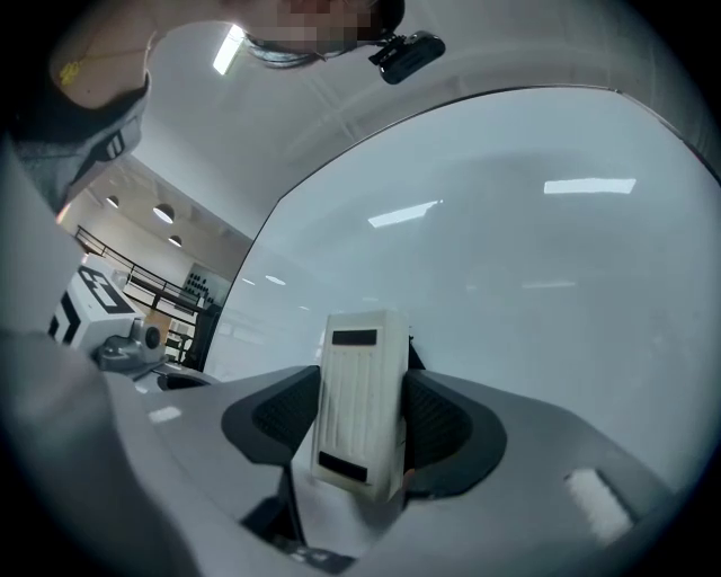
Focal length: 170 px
What is the depth value of the surface at (379,387)? about 3.2 in
Camera distance of the surface at (265,272)? about 16.2 in
What is the distance between the camera and the surface at (259,214)? about 99.7 in
depth from camera for the surface at (261,256) about 19.3 in
How far is the surface at (245,265) from me, looking through this camera? about 23.2 in
How far apart are the surface at (224,219) and the surface at (379,387) in real space, point to point? about 118.9 in
Depth of the surface at (278,267) from the viewer? about 14.3 in
How much distance separates the camera from the surface at (224,219)? about 80.2 in
